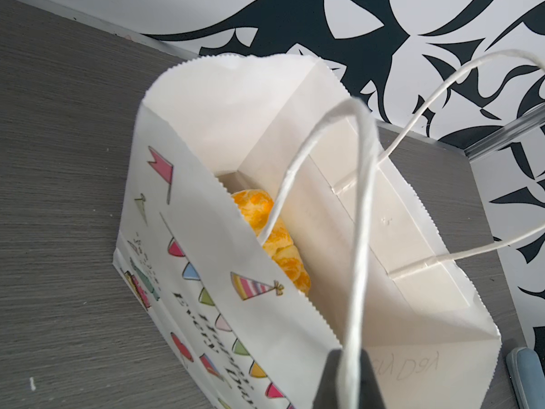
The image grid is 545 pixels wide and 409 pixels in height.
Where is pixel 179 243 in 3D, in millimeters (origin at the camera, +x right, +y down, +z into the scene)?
(-46, 19, 179)

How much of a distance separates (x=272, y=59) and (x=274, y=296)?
127 millimetres

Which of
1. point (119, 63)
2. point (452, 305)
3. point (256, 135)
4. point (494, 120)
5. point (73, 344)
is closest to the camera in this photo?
point (452, 305)

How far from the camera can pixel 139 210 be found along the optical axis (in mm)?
201

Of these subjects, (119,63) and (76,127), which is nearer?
(76,127)

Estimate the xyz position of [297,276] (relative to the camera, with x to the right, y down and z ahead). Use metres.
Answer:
(0.026, 0.060, 0.282)

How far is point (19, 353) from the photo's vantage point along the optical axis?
0.314 m

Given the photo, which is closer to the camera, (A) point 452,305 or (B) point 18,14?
(A) point 452,305

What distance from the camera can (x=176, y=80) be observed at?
0.153 m

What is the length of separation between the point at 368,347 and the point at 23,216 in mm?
336

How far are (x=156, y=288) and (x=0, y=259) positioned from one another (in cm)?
16.3

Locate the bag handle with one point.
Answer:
(358, 237)

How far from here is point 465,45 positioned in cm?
49.3

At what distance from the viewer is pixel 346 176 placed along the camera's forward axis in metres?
0.221

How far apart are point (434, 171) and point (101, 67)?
658 millimetres

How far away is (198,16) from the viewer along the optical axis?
18.10 inches

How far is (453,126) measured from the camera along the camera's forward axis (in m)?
0.709

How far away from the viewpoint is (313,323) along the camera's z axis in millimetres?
137
